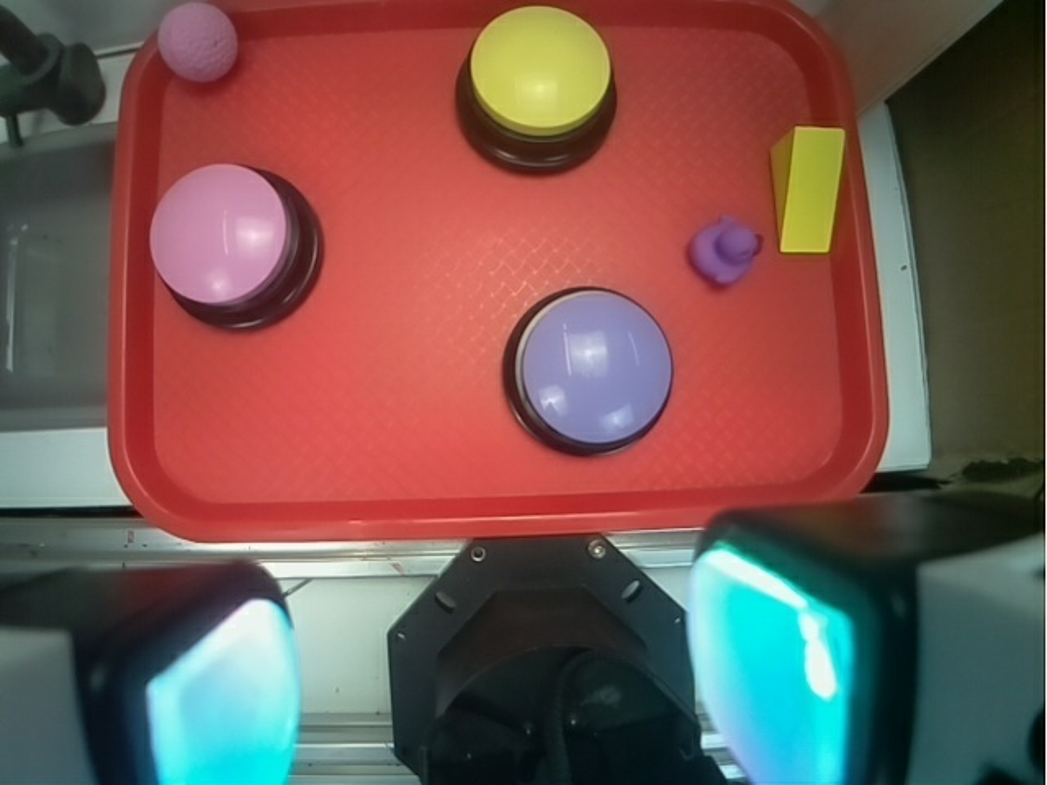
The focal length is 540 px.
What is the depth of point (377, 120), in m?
0.295
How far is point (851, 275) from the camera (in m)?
0.292
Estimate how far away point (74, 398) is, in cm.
29.1
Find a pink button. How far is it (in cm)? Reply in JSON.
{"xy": [226, 237], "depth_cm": 25.4}
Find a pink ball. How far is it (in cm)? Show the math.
Pixel: (198, 40)
Edge pixels: (157, 42), (238, 42)
Size in the image = 238 - 157 = 81 px
Real size: about 4.1 cm
Distance from the camera = focal length * real size / size in the image = 540 * 4.1 / 81 = 27.3 cm
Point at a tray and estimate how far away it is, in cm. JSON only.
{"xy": [411, 475], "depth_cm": 28.6}
